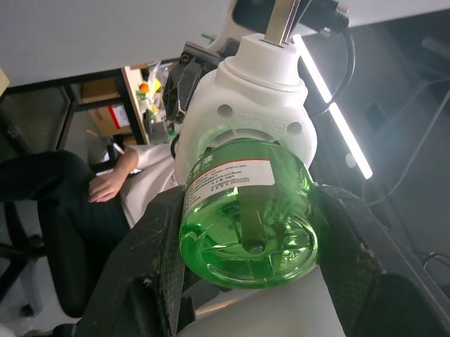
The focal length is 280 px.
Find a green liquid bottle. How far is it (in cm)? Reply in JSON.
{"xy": [254, 231], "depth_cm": 7.5}
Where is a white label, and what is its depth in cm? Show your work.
Position in the image: (252, 172)
Edges: (186, 194), (271, 167)
Size in pixels = sqrt((271 - 186)**2 + (194 - 167)**2) = 89 px
Actual size ~ 2.7 cm
Depth = focal length * actual size / size in pixels = 280 * 2.7 / 89 = 8.5 cm
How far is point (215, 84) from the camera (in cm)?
10.0
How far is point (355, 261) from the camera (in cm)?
6.6
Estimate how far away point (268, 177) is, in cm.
7.5
